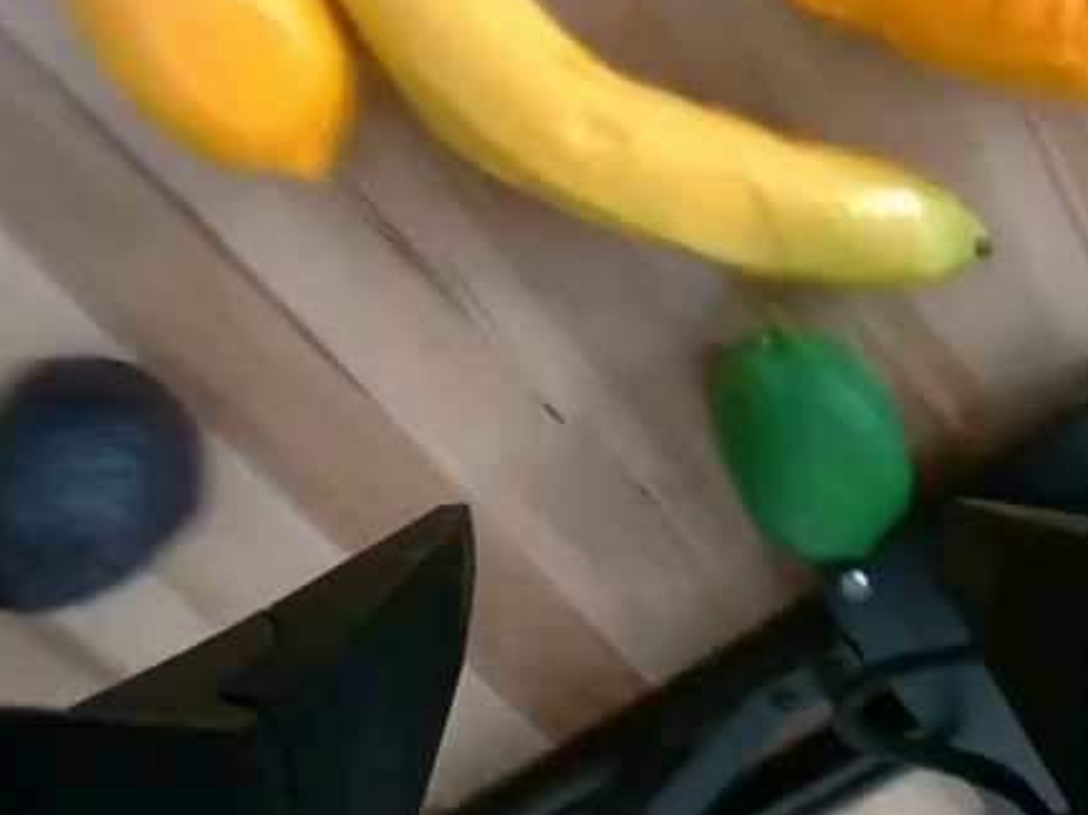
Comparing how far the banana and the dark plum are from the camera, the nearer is the banana.
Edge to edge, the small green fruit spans 4.5 cm.
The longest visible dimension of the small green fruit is 6.9 cm.
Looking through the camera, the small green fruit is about 20.2 cm away.
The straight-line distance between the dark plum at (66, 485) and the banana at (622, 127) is 16.6 cm.
